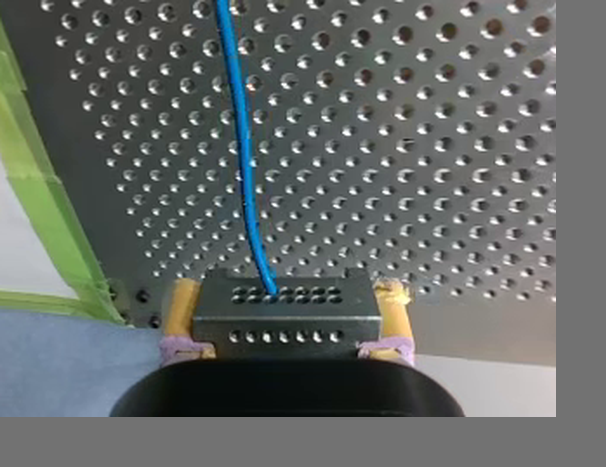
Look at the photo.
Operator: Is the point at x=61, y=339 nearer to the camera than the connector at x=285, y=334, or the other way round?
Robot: The connector at x=285, y=334.
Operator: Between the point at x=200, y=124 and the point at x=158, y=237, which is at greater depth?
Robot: The point at x=158, y=237.
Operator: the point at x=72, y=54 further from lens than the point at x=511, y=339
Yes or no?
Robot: No.
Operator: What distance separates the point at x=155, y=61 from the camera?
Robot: 294 mm.
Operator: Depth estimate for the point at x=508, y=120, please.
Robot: 269 mm.
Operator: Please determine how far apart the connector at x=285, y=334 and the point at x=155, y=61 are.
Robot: 223 mm.
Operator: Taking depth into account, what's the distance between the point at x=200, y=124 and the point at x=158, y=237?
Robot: 104 mm.
